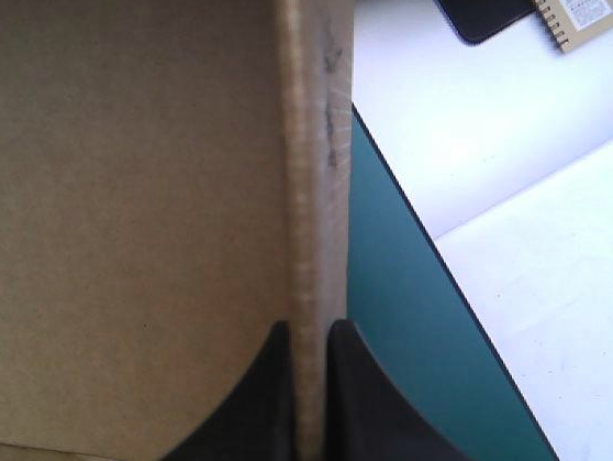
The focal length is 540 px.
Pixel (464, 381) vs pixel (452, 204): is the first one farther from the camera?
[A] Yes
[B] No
[B] No
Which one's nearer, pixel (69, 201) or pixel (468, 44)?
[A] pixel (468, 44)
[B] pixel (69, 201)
[B] pixel (69, 201)
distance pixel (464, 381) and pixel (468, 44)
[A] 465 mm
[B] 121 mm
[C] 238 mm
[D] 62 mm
[C] 238 mm
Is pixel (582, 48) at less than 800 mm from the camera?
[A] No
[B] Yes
[B] Yes
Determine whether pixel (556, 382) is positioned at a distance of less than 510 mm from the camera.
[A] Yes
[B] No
[A] Yes
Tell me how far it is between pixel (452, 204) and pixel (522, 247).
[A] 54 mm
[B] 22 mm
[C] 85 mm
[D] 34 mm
[A] 54 mm
